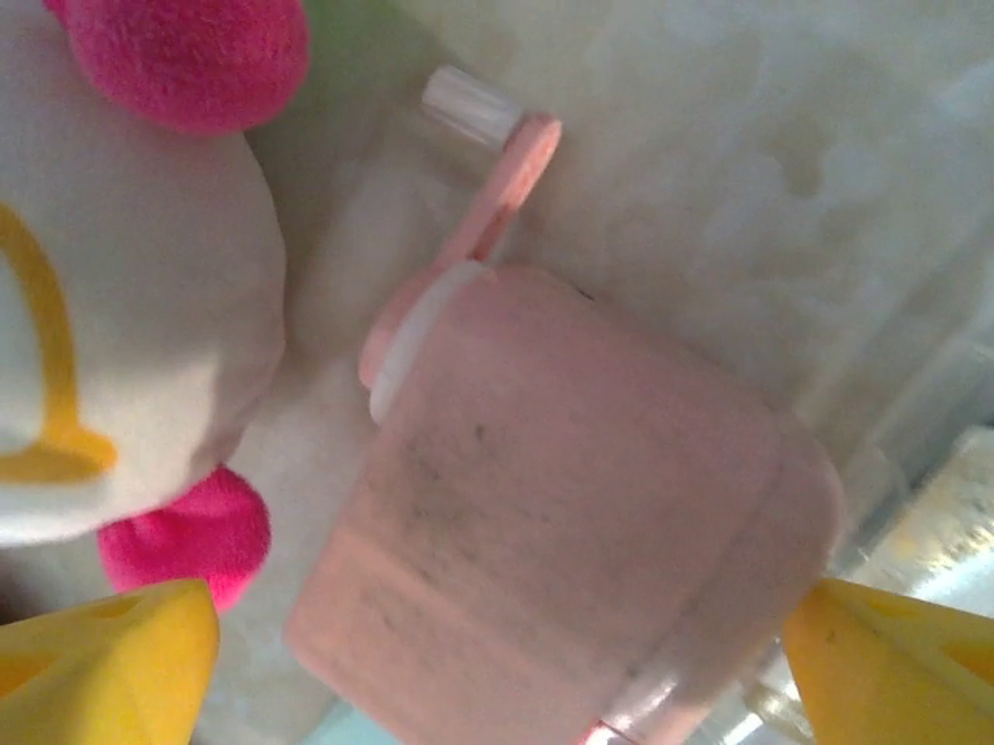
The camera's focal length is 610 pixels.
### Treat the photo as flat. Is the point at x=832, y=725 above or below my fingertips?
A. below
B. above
A

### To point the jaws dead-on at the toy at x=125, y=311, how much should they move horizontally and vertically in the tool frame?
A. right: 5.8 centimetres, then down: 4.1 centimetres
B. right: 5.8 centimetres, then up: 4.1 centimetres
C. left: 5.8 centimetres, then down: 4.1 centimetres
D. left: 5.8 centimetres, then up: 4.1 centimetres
D

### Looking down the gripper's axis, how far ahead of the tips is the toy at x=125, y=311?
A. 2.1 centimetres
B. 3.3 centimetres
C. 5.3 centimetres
A

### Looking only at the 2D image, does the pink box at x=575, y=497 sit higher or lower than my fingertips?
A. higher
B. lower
A

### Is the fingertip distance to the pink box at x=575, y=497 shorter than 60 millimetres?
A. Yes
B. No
A

